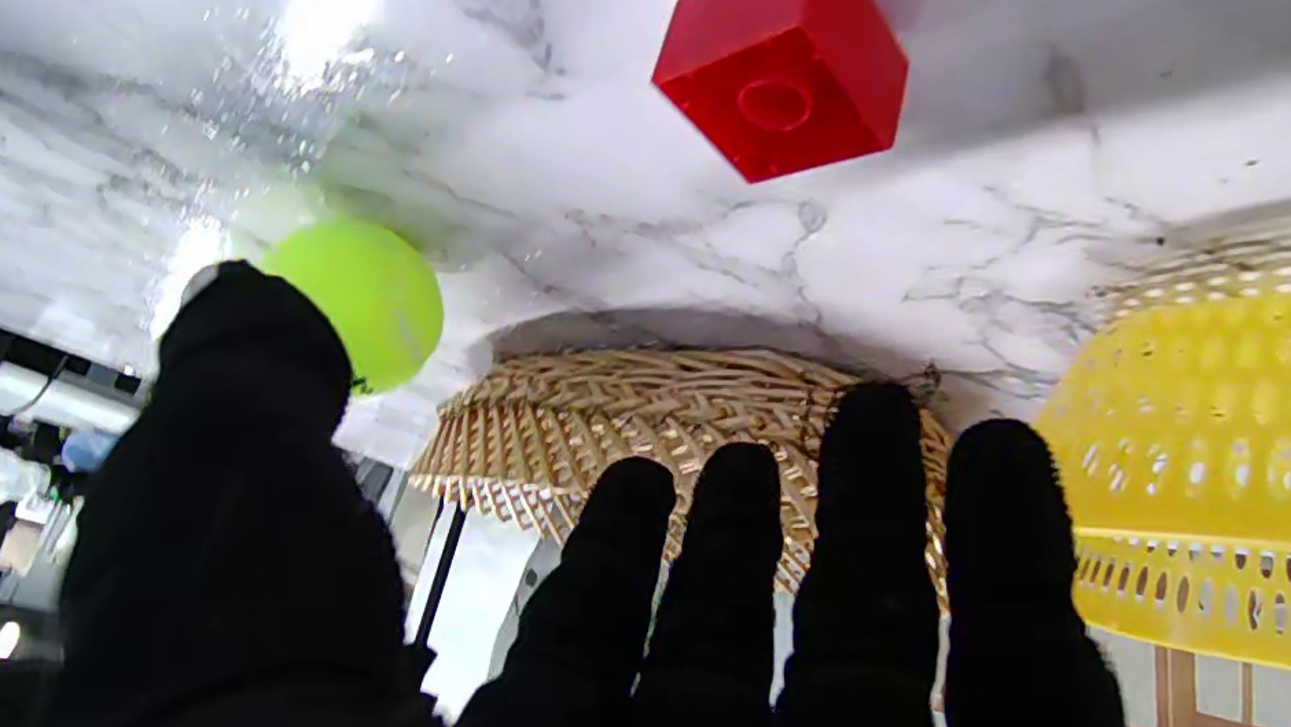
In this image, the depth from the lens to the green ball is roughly 253 millimeters.
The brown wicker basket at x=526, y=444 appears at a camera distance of 300 millimeters.
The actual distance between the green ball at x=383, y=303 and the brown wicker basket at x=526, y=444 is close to 80 millimeters.
